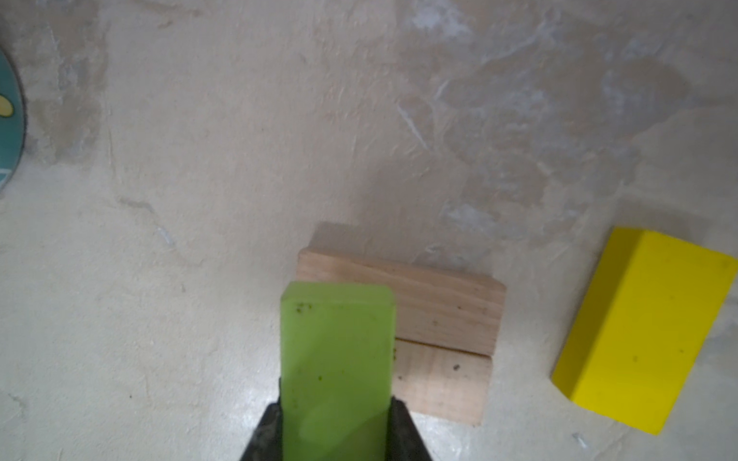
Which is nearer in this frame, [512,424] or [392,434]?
[392,434]

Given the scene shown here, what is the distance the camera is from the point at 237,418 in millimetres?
141

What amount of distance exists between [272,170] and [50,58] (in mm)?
114

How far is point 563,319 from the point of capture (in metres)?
0.134

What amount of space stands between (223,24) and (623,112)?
155mm

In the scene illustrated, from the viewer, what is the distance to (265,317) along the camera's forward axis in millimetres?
138

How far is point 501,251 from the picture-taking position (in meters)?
0.133

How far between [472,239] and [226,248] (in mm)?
103

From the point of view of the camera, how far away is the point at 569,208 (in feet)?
0.431

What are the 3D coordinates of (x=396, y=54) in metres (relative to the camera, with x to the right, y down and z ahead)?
(0.010, -0.063, 0.130)

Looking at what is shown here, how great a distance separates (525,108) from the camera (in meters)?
0.130

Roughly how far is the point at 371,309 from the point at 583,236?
94 millimetres

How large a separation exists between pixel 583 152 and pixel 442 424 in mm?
113

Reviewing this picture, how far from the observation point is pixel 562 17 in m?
0.127

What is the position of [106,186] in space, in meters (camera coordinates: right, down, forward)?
(-0.120, -0.019, 0.137)

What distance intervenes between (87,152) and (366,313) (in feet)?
0.484

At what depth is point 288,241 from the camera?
136 millimetres

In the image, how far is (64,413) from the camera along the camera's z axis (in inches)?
5.70

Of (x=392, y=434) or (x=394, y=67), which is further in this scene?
(x=394, y=67)

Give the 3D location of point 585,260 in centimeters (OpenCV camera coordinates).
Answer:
(8.0, 1.1, 13.2)

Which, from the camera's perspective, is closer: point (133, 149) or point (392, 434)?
point (392, 434)
